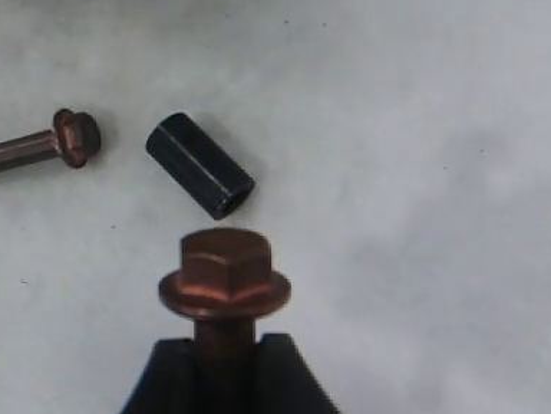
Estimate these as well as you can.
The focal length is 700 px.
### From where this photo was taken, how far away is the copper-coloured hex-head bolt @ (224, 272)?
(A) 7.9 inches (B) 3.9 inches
B

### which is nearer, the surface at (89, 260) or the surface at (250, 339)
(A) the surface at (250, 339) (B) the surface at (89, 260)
A

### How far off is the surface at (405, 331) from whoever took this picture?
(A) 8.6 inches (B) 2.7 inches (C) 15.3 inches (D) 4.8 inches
A

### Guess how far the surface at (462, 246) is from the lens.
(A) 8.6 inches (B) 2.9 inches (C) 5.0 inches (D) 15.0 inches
A

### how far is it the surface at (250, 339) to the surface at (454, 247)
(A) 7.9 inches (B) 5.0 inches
B

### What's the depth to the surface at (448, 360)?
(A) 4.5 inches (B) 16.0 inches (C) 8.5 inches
C

